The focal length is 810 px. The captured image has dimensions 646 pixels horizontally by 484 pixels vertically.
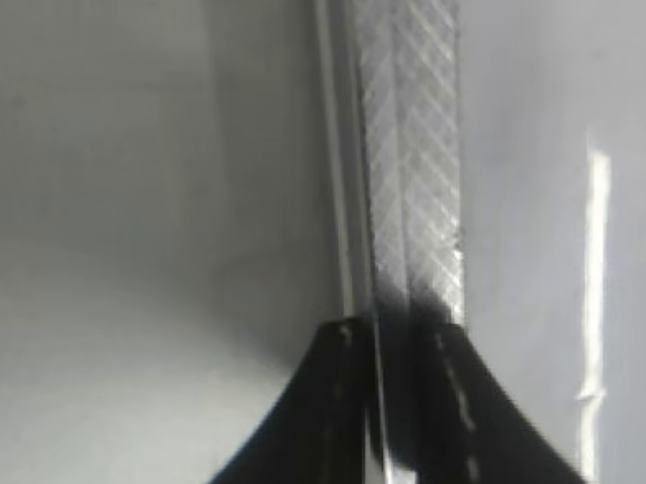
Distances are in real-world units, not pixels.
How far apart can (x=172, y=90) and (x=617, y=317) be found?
8.2 cm

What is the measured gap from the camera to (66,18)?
9.4 cm

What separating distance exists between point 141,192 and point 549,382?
7.5 cm

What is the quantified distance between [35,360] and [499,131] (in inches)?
2.79

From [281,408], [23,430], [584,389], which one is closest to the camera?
[281,408]

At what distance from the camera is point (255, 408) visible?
0.411 ft

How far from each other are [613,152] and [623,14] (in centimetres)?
2.1

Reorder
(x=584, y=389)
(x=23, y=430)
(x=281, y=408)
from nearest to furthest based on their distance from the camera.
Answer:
(x=281, y=408) → (x=23, y=430) → (x=584, y=389)

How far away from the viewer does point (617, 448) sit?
0.147m

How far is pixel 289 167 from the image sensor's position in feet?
0.360

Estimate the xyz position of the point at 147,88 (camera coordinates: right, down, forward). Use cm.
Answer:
(-2.2, -1.9, 10.0)

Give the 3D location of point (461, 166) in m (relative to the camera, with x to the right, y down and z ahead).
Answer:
(0.019, -0.010, 0.111)

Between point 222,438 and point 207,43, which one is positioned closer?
point 207,43

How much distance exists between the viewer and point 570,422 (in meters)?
0.142

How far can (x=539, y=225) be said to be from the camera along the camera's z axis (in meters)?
0.124

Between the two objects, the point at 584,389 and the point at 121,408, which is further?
the point at 584,389

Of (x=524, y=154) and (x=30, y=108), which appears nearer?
(x=30, y=108)

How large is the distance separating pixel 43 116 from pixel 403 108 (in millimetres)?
44

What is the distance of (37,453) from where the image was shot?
0.117 m

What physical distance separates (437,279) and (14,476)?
0.210 feet

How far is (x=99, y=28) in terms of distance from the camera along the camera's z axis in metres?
0.096

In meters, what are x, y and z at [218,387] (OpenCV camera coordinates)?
(-0.015, 0.021, 0.122)

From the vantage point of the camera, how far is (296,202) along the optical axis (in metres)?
0.112
